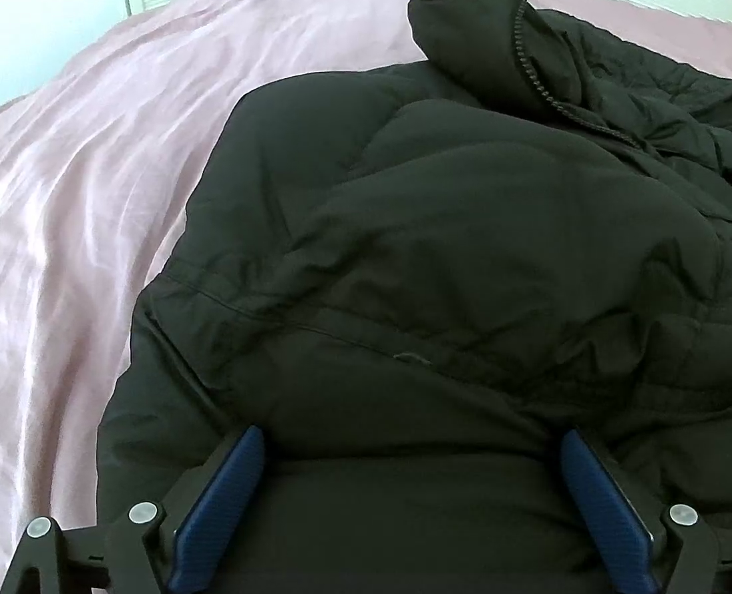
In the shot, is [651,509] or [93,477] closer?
[651,509]

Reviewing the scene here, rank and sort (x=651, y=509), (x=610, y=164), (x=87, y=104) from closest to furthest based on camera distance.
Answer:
(x=651, y=509)
(x=610, y=164)
(x=87, y=104)

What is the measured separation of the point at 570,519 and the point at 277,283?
90 mm

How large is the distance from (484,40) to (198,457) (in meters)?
0.210

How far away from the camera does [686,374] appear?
82mm

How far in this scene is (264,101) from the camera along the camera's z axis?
153 mm

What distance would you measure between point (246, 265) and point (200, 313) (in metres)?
0.018

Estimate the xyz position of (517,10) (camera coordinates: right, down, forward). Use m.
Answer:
(0.072, -0.148, 0.163)

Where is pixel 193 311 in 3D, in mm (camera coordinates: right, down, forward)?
(-48, 4, 107)

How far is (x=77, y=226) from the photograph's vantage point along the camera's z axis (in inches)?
8.12

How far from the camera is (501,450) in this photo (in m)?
0.090

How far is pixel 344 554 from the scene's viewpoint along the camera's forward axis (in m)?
0.071

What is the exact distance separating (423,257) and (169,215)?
7.10 inches

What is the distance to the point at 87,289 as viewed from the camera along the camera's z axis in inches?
7.11

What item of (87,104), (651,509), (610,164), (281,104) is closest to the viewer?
(651,509)

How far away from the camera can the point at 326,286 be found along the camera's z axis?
0.325 feet

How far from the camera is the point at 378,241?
3.72 inches

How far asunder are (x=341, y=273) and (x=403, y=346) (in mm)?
23

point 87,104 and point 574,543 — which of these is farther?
point 87,104

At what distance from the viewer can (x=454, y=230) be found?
9.2cm

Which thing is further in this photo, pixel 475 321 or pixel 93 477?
pixel 93 477

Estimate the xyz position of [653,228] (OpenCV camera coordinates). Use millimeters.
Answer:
(79, -20, 94)

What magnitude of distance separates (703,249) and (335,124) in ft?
0.427
